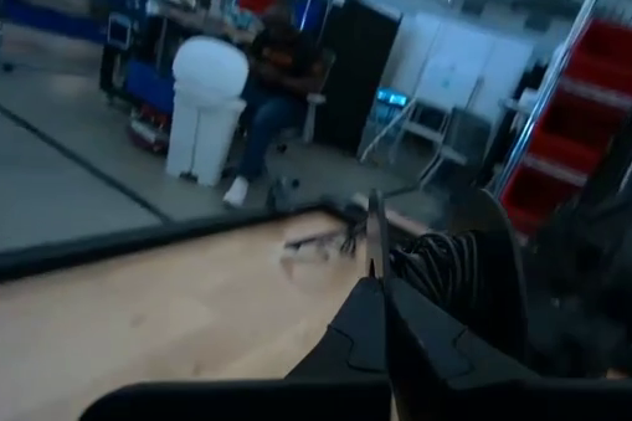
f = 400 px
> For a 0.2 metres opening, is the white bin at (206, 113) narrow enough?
no
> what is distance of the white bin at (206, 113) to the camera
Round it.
The camera is 254 centimetres from the white bin at (206, 113).
